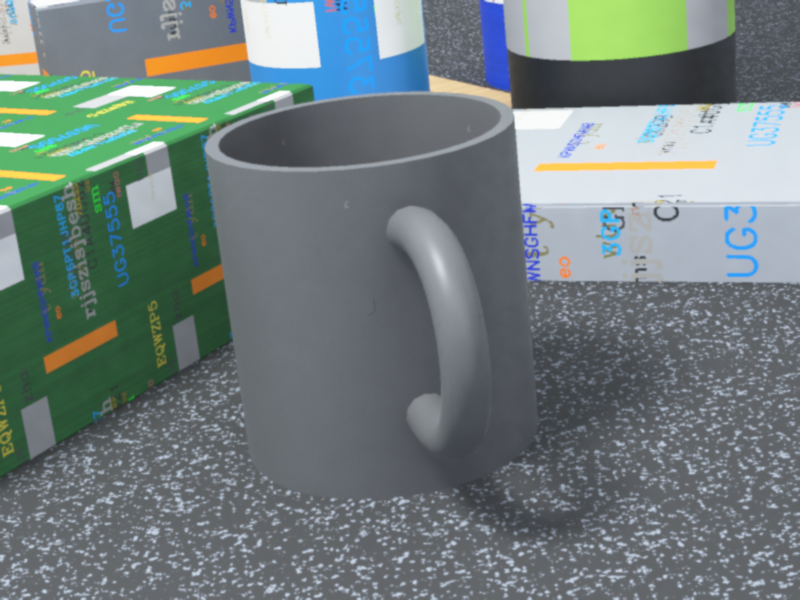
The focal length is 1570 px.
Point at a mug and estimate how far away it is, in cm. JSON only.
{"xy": [364, 296], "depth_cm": 33.2}
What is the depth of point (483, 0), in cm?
72.2
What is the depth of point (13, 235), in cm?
37.3
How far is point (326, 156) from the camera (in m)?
0.389
